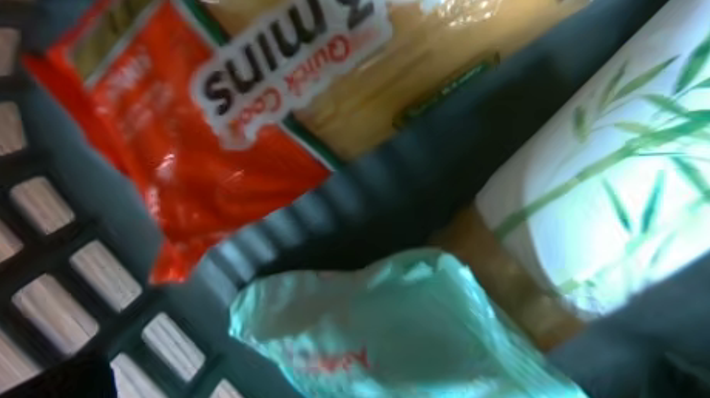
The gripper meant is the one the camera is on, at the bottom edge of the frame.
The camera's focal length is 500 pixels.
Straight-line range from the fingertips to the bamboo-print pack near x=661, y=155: 9.0 centimeters.
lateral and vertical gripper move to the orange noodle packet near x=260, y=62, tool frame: Left: 2.7 centimeters, then up: 4.8 centimeters.
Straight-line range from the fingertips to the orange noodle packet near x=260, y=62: 8.1 centimeters.
